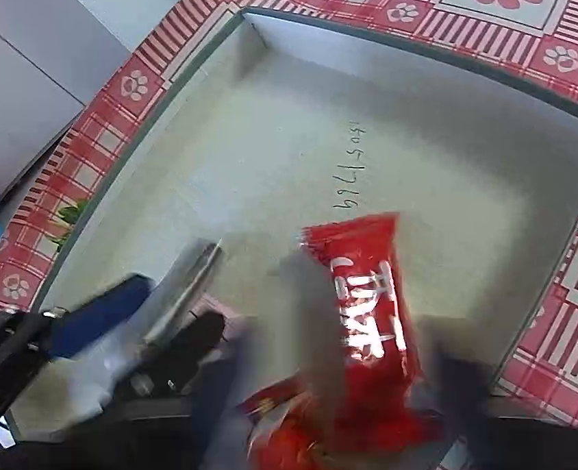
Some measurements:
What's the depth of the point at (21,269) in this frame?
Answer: approx. 226 mm
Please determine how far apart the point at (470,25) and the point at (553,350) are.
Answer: approx. 167 mm
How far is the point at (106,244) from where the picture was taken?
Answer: approx. 225 mm
